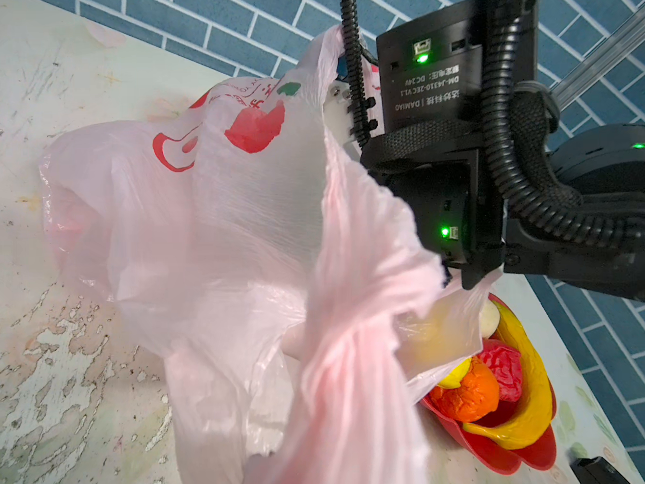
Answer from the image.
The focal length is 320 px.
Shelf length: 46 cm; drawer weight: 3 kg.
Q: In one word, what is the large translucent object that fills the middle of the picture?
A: Bag
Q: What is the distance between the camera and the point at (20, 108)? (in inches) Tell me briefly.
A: Along the camera's viewing axis, the point at (20, 108) is 12.1 inches out.
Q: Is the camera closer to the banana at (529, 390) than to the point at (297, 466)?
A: no
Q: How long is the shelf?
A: The shelf is 46 cm long.
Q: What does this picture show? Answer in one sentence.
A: A thin plastic bag with red printing sits on a worn pale tabletop, with black robot hardware above it and a red bowl of fruit-like items beside it.
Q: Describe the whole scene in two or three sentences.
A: A crumpled, pinkish-white plastic bag takes up much of a pale table whose surface is peeling in places. Black robot parts with cables and green lights hang over it, and a red container of colourful fruit-like items is at the lower right. Behind the table is a blue wall with a white-lined brick pattern.
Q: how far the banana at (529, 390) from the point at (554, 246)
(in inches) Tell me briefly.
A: Straight-line distance, the banana at (529, 390) to the point at (554, 246): 12.9 inches.
